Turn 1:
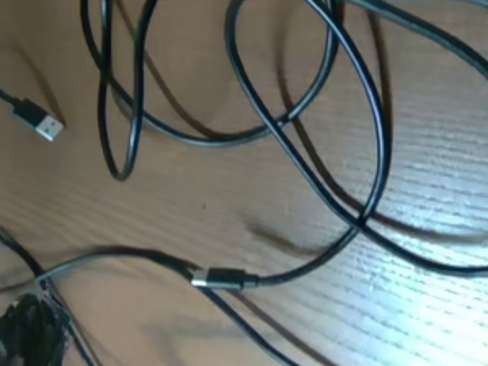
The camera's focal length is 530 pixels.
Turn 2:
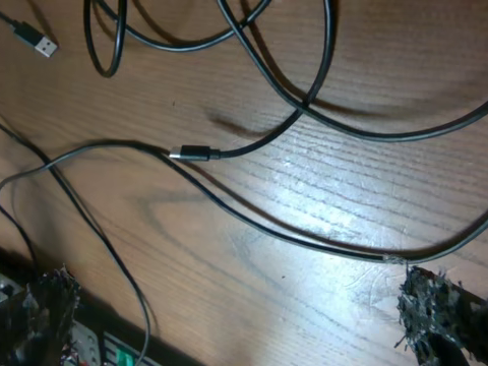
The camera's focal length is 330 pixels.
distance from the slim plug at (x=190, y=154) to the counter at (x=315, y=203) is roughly 3.4 inches
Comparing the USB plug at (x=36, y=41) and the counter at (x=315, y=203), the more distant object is the USB plug.
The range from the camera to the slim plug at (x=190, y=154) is 8.1 inches.
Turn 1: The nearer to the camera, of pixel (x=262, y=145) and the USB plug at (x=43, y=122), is pixel (x=262, y=145).
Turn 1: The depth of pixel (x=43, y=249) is 16.0 inches.
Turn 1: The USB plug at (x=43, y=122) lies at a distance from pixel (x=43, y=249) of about 4.0 inches.
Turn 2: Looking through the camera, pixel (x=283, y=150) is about 8.4 inches away.
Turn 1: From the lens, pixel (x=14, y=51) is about 14.8 inches away.
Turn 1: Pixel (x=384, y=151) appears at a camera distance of 8.8 inches.
